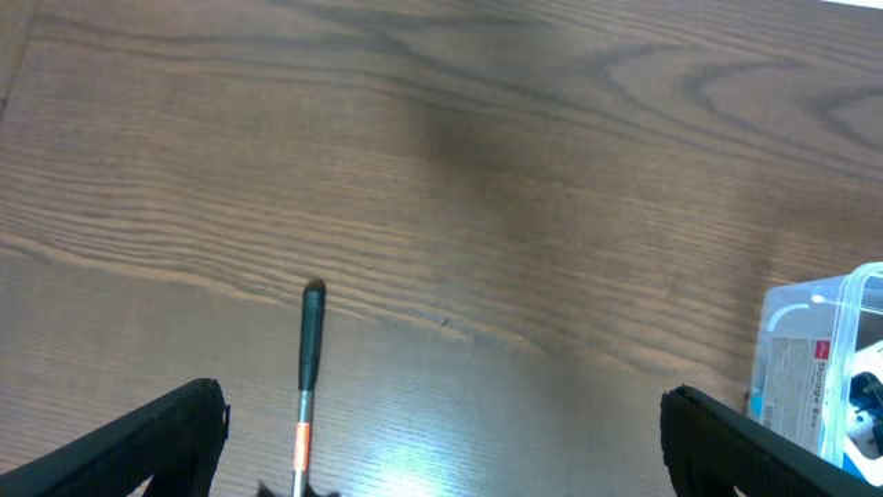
Prompt: How far do I shift left or right to line up with the hammer seen at (x=311, y=347)? Report lengths in metres. Number only. Positive means right.
Response: -0.11

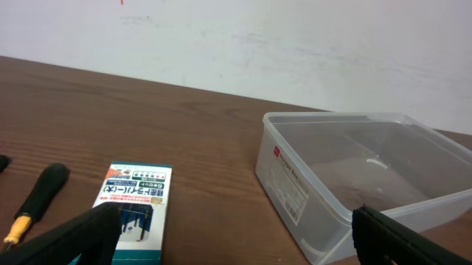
Prompt: How far do I shift left or right to line up with the blue-and-white box seen at (x=134, y=210)? Report lengths in metres. Number only. Use signs: + is right.
Response: -0.11

